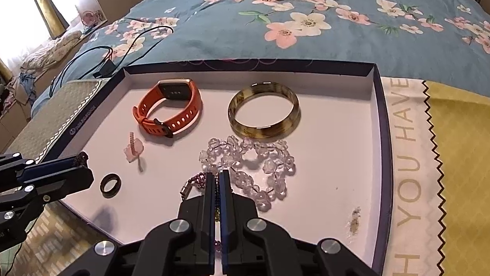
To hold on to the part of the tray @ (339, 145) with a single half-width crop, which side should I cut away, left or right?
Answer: left
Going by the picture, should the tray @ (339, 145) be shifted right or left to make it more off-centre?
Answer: right
